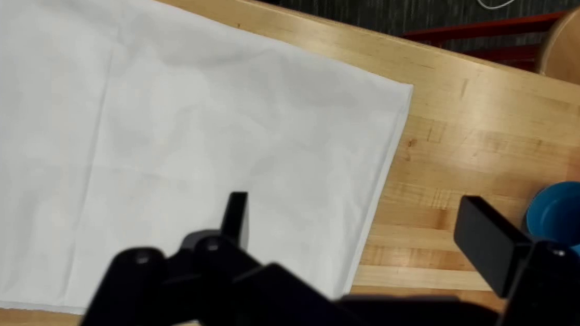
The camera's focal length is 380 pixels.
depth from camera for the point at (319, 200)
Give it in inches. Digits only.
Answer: 16.3
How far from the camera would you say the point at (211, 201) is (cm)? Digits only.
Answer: 38.7
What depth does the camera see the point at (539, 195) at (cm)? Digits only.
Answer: 52.0
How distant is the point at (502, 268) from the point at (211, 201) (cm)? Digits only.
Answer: 29.9
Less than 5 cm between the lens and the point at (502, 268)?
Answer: No
